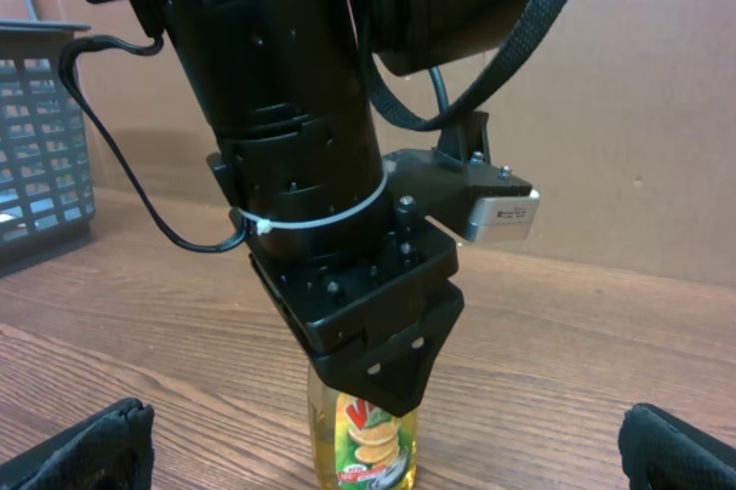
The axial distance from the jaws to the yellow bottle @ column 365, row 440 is 11.1 centimetres.
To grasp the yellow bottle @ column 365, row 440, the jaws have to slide left.
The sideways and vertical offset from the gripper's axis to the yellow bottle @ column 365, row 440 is 1.9 centimetres to the left and 12.1 centimetres down.
